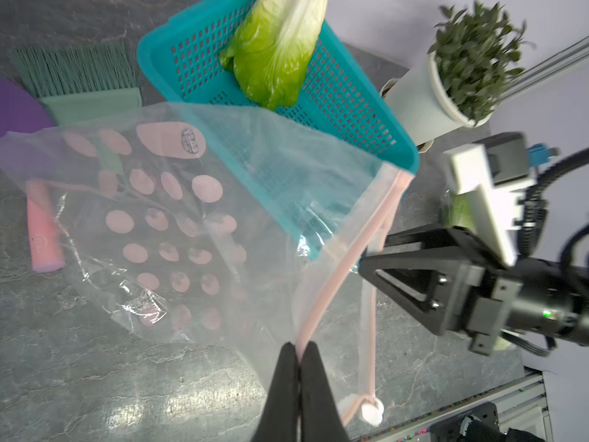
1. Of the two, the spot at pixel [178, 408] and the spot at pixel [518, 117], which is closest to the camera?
the spot at pixel [178, 408]
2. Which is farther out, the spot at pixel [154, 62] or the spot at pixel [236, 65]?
the spot at pixel [236, 65]
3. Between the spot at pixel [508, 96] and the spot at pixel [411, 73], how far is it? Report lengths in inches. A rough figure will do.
19 inches
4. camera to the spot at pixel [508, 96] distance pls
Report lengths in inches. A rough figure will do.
28 inches
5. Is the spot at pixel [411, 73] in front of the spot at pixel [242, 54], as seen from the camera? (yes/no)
no
